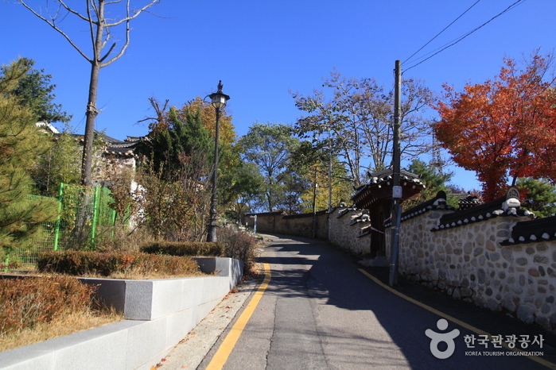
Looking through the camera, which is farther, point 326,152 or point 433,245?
point 326,152

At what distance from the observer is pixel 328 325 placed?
601 centimetres

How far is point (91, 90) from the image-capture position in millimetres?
10289

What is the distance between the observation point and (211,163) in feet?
66.0

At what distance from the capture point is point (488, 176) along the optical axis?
43.3 feet

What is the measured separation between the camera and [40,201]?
585 centimetres

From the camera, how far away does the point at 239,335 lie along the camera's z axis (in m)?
5.49

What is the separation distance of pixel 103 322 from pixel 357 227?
15.8 m

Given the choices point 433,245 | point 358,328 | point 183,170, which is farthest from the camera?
point 183,170

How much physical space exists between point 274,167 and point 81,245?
40.7m

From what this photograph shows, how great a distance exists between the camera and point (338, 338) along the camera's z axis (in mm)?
5363

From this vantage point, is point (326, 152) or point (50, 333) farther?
point (326, 152)

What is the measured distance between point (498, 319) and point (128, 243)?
7.98 metres

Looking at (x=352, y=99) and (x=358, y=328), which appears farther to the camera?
(x=352, y=99)

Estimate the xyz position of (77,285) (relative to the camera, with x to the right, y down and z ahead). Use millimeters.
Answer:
(-2180, 1094, 4168)

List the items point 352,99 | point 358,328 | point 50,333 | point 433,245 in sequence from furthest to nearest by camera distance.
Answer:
point 352,99 > point 433,245 > point 358,328 > point 50,333

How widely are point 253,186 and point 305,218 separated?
18.3 feet

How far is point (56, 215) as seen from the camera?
6176mm

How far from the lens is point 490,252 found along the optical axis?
725cm

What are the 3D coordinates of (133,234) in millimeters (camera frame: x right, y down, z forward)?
(-3958, 1359, 10477)

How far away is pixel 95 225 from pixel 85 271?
4.66m

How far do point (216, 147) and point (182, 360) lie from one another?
758cm

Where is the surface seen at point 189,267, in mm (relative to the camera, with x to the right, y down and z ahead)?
(-1604, 1495, 6961)
